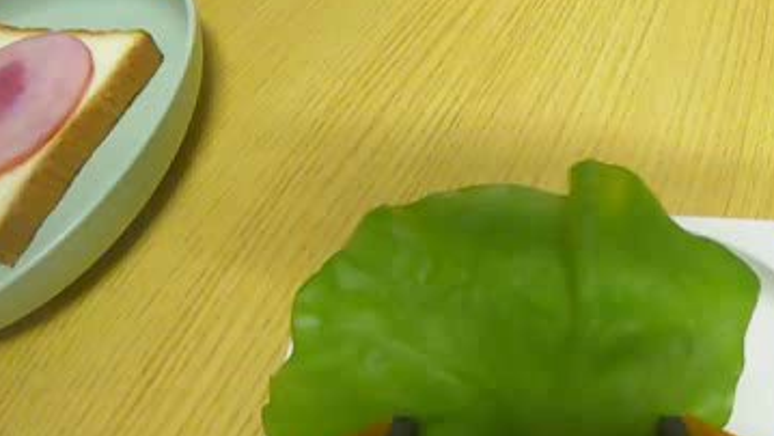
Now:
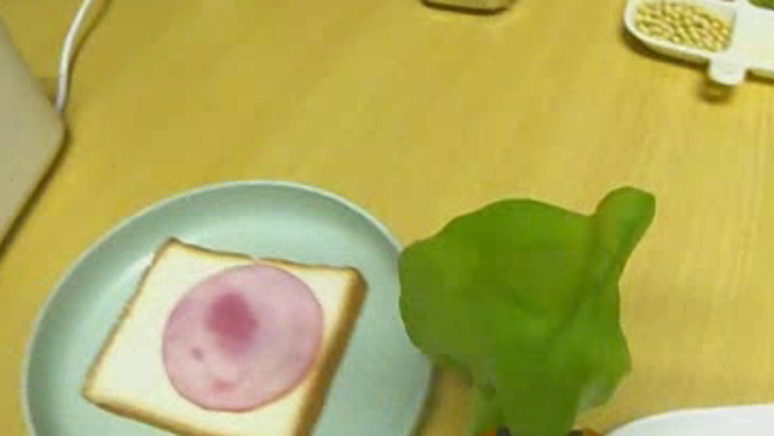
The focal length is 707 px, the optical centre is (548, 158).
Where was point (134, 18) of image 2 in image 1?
out of view
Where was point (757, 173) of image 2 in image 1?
out of view
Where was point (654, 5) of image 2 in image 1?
out of view
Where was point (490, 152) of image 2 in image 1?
out of view
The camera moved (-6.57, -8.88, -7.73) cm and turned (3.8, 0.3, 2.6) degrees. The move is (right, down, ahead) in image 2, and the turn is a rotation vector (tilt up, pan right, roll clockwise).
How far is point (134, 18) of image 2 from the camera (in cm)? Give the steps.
In image 1: out of view, so can't triangulate
Depth ≈ 53.2 cm
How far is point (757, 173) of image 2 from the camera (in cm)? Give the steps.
In image 1: out of view, so can't triangulate
Depth ≈ 38.0 cm
